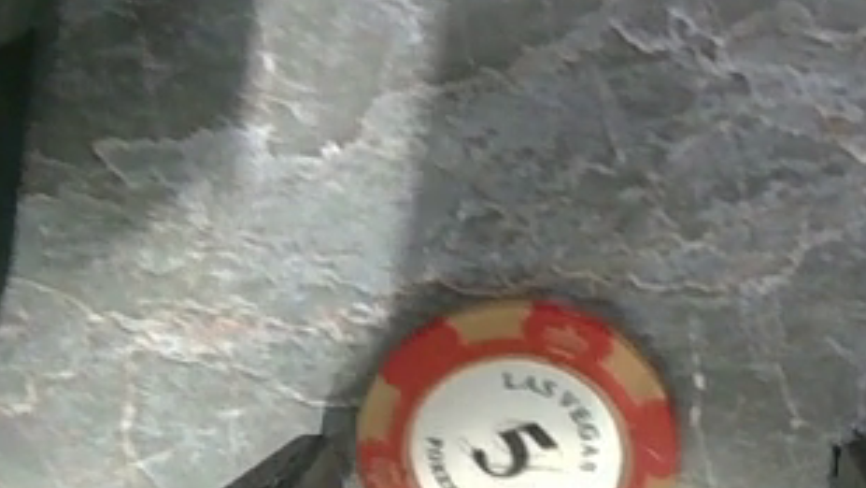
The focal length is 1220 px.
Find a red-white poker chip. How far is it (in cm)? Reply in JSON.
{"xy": [517, 427], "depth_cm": 14.9}
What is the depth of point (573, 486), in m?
0.151
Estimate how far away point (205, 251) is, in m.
0.142
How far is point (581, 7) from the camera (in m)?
0.130
